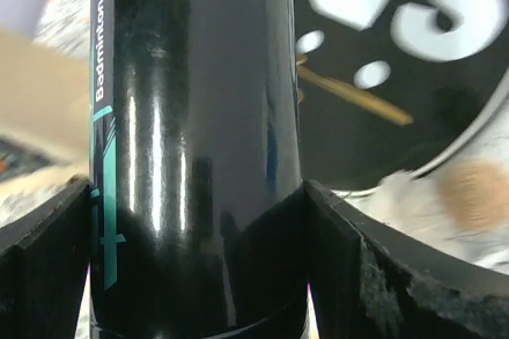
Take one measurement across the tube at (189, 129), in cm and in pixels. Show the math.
True size ≈ 5.7 cm
Edges: (93, 129), (296, 129)
Apparent size = 296 - 93 = 203 px
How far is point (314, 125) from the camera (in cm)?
36.2
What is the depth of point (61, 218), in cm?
10.9
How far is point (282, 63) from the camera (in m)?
0.125
